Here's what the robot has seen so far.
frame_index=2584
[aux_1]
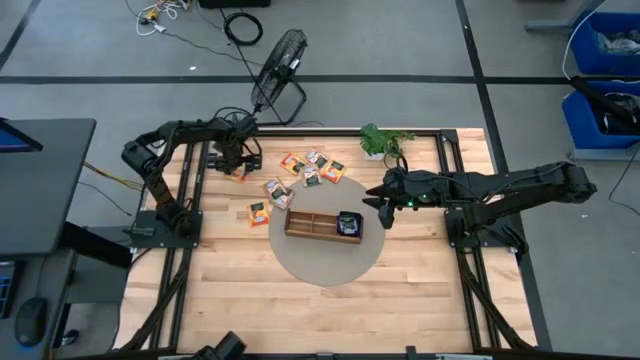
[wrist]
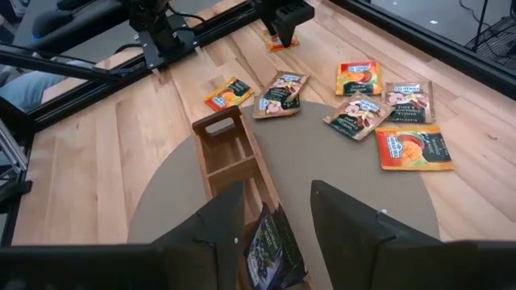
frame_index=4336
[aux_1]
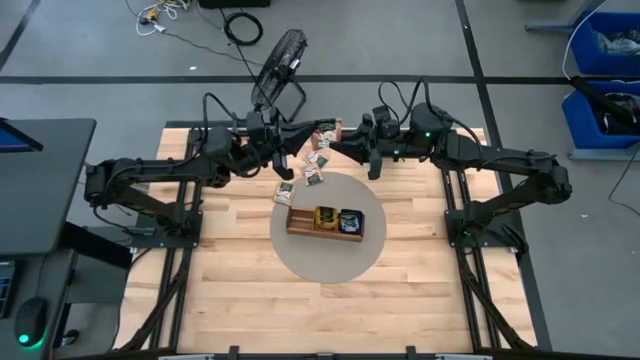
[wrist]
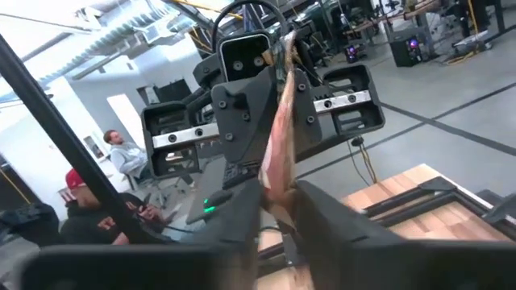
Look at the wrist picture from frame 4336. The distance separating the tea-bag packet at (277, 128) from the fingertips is 2.7 centimetres.
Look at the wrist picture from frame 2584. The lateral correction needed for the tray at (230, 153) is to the left.
